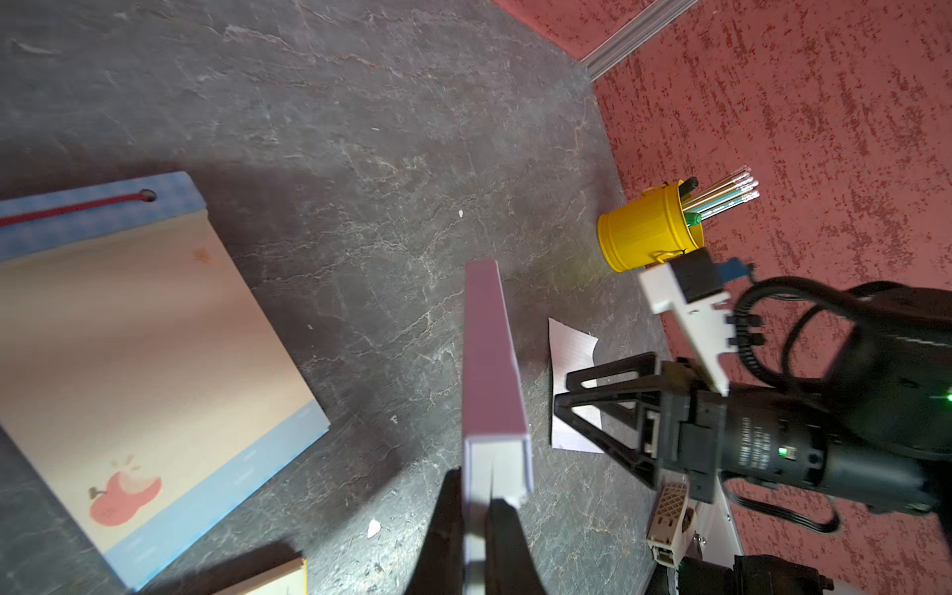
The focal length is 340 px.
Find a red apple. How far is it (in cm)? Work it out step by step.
Pixel: (130, 492)
Edges: (109, 479), (137, 510)
Size in the image = √((137 - 109)² + (510 - 479)²) = 42 px
Actual size ≈ 1.6 cm
Depth = focal length · actual size / size in the image = 340 · 1.6 / 42 = 13.0 cm
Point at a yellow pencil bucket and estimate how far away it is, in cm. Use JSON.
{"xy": [646, 234], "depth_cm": 46.7}
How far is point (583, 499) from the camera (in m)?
0.351
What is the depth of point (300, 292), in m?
0.207
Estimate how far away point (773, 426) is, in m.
0.206
